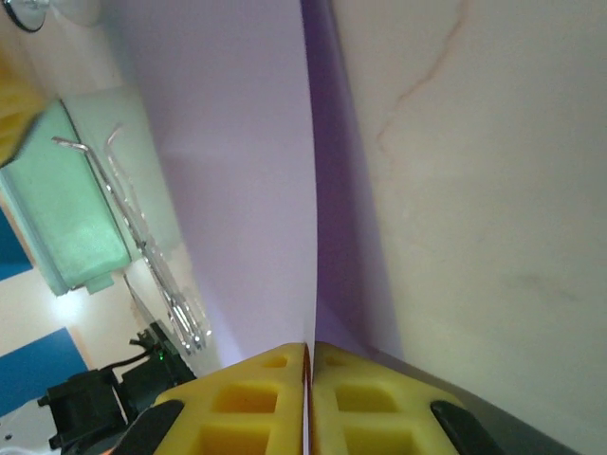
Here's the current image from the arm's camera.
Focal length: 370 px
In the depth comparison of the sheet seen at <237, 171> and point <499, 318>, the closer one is point <499, 318>.
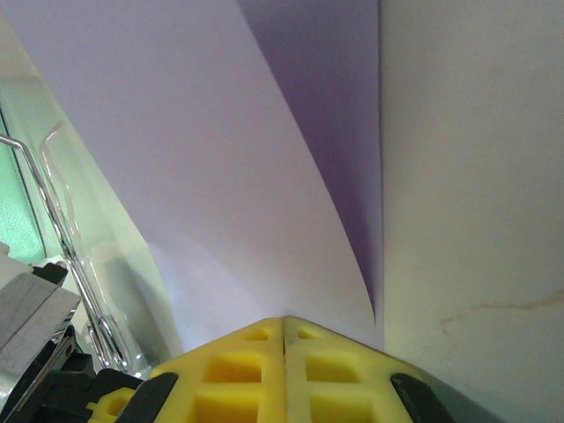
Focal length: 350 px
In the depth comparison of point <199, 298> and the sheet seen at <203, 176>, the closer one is the sheet seen at <203, 176>.
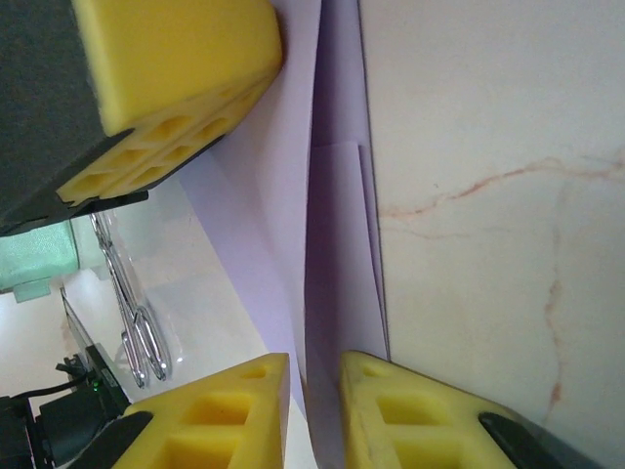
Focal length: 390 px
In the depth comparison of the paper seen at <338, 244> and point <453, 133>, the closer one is point <453, 133>.
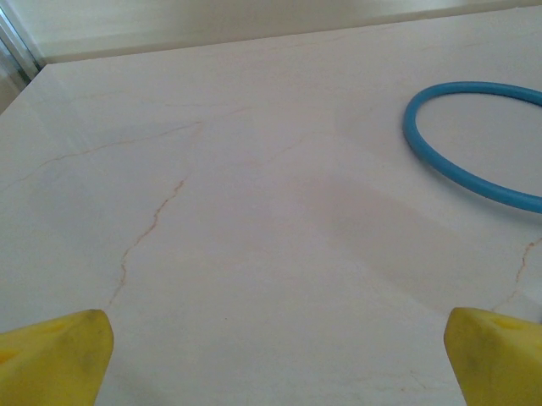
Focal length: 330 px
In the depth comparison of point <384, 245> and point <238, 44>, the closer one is point <384, 245>.
